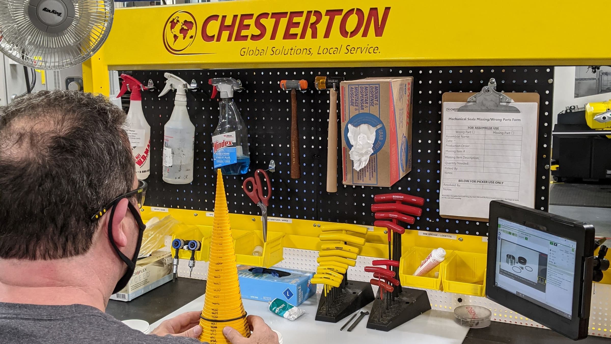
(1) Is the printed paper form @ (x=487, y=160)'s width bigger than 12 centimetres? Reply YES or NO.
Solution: YES.
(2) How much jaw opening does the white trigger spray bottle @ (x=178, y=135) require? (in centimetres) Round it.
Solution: 8 centimetres.
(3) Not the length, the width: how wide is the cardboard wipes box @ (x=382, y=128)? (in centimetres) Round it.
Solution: 15 centimetres.
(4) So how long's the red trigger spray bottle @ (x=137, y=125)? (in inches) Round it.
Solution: 11 inches.
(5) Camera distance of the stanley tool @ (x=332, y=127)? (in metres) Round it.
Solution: 1.92 metres.
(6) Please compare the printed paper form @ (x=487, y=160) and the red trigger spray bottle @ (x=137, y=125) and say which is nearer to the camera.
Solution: The printed paper form.
